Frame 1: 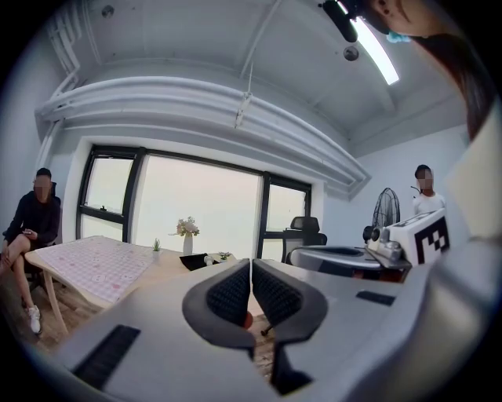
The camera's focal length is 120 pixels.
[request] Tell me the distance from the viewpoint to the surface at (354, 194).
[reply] Around 209 cm.
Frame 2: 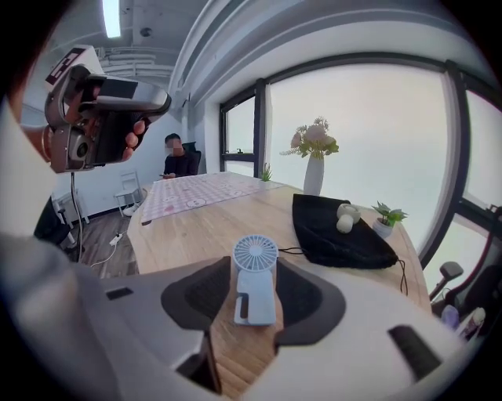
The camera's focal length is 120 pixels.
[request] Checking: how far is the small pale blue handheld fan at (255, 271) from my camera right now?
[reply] Around 14 cm.
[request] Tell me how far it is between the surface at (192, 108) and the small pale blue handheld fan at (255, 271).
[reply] Around 287 cm.
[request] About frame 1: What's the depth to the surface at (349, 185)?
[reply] Around 220 cm.
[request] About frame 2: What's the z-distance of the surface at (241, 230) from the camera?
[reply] Around 29 cm.
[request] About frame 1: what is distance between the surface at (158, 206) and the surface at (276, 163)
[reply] Around 158 cm.
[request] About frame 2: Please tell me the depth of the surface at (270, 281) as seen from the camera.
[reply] Around 13 cm.
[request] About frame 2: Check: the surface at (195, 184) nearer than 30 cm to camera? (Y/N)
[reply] N.
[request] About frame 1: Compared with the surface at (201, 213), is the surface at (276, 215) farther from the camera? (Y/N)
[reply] Y.
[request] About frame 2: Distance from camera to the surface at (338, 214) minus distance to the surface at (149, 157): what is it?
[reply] Around -154 cm.
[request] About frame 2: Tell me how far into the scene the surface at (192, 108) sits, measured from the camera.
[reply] Around 186 cm.
